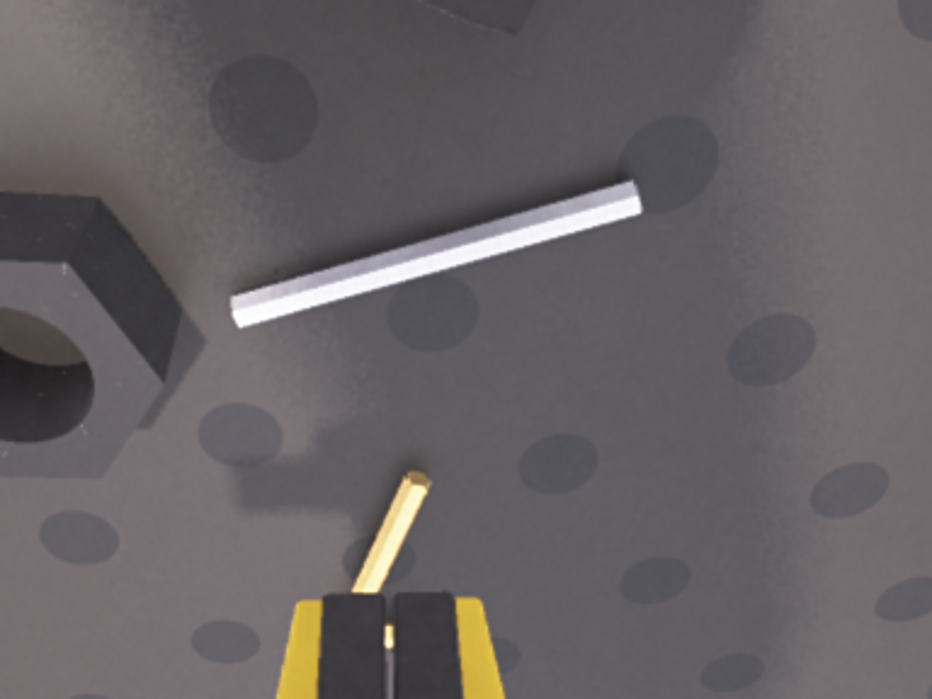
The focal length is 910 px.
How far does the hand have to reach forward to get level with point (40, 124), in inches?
2.7in forward.
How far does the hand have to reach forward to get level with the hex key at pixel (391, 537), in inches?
2.6in forward.
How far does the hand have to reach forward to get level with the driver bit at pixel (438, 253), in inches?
2.6in forward.
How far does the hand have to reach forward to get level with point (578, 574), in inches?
2.8in forward.
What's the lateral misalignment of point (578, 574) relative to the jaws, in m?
Roughly 0.041m right.
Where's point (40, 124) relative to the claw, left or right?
Hmm, left.
